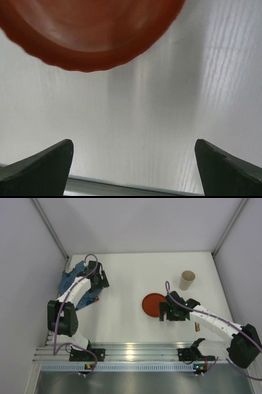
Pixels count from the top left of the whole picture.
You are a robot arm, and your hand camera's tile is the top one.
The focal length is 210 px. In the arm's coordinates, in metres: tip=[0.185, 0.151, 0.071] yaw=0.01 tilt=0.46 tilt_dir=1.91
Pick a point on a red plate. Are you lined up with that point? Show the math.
Red plate: at (86, 22)
Where the gripper would land: (143, 108)
Offset right in the picture ≈ -0.050 m
Offset up in the picture ≈ 0.078 m
Picture right, in the arm's axes = (cos(yaw), sin(yaw)) = (cos(0.01), sin(0.01)) = (1.000, 0.010)
Picture up, in the arm's axes = (-sin(yaw), cos(yaw)) = (-0.010, 1.000)
Move = offset right × picture right + offset up × picture up = -0.050 × (1.000, 0.010) + 0.078 × (-0.010, 1.000) = (-0.051, 0.077) m
Target = tip + move = (0.185, 0.151) + (-0.051, 0.077) = (0.134, 0.228) m
Distance to move = √((-0.051)² + 0.077²) = 0.092 m
Lined up (within 0.02 m)? 0.092 ≥ 0.02, so no
